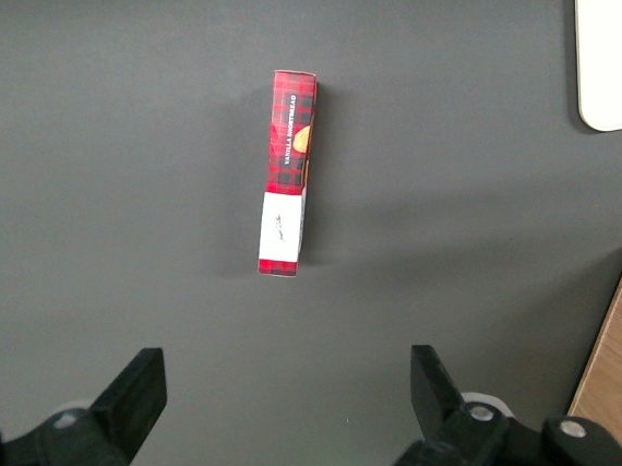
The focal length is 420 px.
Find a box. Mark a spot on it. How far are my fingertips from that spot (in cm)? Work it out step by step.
Where the fingertips would meet: pixel (284, 349), depth ≈ 16.3 cm
Box: pixel (287, 188), depth ≈ 43.6 cm
Forward = object depth − fingertip depth = 43.6 − 16.3 = 27.3 cm
Right of the fingertips ≈ -1.7 cm
Down from the fingertips ≈ -7.9 cm
Straight-line distance = √(forward² + right² + down²) = √(27.3² + (-1.7)² + (-7.9)²) = 28.5 cm
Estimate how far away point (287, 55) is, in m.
0.50
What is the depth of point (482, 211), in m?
0.54
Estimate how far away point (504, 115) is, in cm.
50.9
